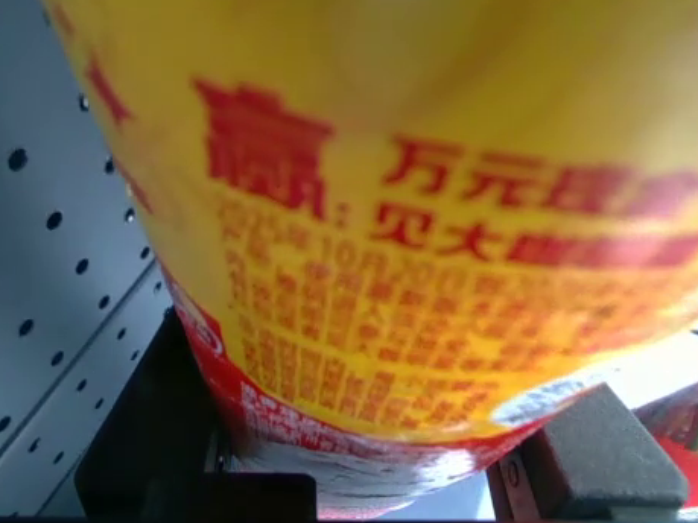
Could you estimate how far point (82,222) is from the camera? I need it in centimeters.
Around 14.4 centimeters.
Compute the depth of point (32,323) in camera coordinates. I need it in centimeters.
Its depth is about 14.2 centimeters.
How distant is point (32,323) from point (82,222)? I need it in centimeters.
Best guess: 3.3 centimeters.
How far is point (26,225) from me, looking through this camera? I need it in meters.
It's roughly 0.125 meters from the lens.
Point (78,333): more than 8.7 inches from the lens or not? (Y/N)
N.
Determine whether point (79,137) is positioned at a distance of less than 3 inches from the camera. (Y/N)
N.
